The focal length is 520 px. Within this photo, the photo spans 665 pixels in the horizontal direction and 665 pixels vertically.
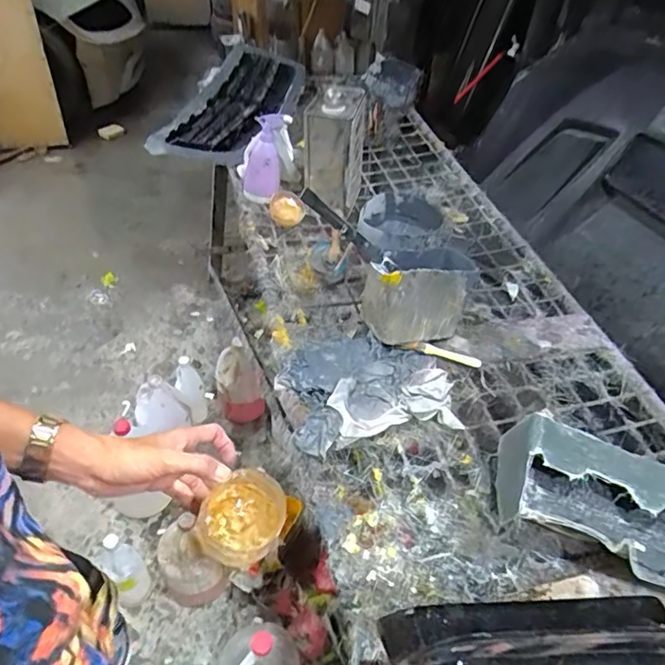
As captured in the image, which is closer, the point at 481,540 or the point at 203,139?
the point at 481,540

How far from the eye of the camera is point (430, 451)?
2.560 feet

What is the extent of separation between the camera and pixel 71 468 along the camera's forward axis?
45.9cm

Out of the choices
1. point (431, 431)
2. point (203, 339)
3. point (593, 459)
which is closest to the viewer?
point (593, 459)

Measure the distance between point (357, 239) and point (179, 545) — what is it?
77.7cm

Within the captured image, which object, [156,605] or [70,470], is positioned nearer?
[70,470]

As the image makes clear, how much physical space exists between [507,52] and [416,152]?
1.364m

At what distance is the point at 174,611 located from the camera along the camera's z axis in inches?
49.54

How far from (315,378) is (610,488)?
0.421 m

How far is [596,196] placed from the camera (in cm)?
173.2

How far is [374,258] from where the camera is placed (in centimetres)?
86.3

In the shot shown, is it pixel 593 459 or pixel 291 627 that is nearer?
pixel 593 459

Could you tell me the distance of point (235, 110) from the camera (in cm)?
148.0

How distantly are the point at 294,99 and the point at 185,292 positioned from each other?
0.869 meters

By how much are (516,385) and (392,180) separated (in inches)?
26.52

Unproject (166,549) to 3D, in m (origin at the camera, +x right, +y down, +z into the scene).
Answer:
(-0.367, 0.482, 1.163)

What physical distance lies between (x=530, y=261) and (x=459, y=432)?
481 mm

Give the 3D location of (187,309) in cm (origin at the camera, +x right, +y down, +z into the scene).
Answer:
(-55.4, -8.8, 200.2)

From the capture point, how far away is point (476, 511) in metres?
0.715

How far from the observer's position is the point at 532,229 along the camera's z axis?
82.82 inches

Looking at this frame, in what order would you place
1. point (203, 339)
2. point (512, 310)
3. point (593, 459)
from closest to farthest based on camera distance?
point (593, 459), point (512, 310), point (203, 339)

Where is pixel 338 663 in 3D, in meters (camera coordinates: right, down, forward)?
(0.013, 0.739, 1.173)

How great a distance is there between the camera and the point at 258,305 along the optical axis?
1.999 m
